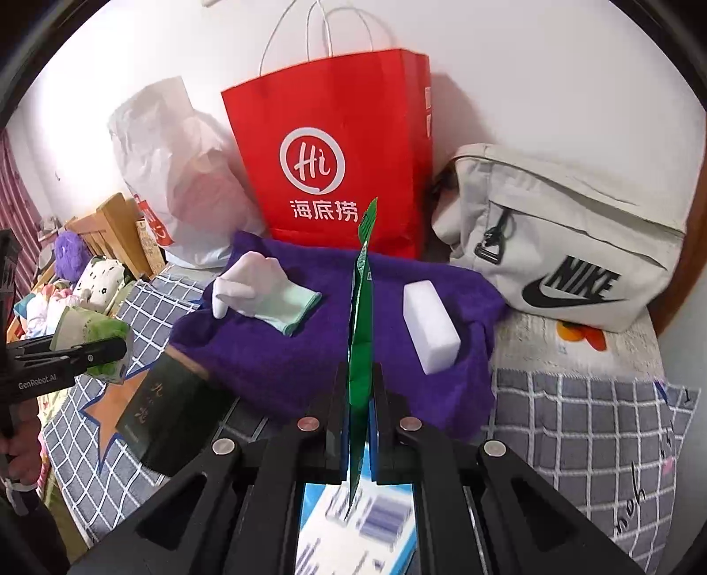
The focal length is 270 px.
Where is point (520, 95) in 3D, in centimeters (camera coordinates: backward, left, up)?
(-22.4, -20.3, 25.9)

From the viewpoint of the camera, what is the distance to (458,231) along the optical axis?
299 mm

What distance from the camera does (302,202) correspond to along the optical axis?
1.069 ft

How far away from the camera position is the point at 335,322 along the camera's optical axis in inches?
12.33

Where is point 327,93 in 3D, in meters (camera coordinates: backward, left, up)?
(-0.212, 0.032, 0.206)

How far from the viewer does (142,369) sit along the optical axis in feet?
0.970

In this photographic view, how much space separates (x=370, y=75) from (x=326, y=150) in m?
0.098

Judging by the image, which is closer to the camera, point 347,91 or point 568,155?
point 347,91

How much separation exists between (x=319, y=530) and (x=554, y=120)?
19.00 inches

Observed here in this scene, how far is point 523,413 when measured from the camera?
0.683ft

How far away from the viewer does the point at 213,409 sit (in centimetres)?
23.2

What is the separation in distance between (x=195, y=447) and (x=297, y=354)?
0.512 ft

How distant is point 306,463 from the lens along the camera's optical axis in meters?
0.064

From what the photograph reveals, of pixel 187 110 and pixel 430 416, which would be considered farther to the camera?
pixel 187 110

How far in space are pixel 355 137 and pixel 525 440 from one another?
0.334m

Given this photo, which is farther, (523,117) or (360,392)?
(523,117)

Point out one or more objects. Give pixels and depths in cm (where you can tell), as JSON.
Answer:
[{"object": "grey Nike bag", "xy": [566, 239], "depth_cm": 21.2}, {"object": "dark green box", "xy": [168, 412], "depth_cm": 18.9}, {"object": "purple towel", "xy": [274, 354], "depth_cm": 29.1}, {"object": "white block", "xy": [431, 325], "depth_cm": 23.7}, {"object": "red paper bag", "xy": [327, 146], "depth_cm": 25.6}, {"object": "flat green packet", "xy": [360, 319]}]

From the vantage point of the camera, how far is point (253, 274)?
0.306 meters
